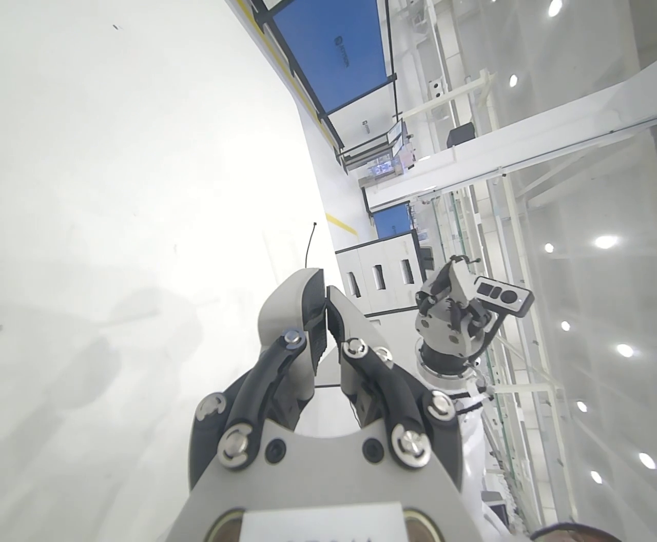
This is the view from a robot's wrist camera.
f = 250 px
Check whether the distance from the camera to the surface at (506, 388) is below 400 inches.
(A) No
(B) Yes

(B) Yes

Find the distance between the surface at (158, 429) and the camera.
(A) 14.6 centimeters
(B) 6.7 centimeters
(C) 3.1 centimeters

(A) 14.6 centimeters

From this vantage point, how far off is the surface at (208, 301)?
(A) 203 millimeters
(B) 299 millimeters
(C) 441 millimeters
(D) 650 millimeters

(A) 203 millimeters

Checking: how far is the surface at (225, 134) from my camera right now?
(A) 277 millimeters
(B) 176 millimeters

(A) 277 millimeters

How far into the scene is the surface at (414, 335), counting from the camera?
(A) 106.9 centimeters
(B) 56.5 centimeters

(A) 106.9 centimeters

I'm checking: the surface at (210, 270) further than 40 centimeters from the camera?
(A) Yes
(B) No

(B) No

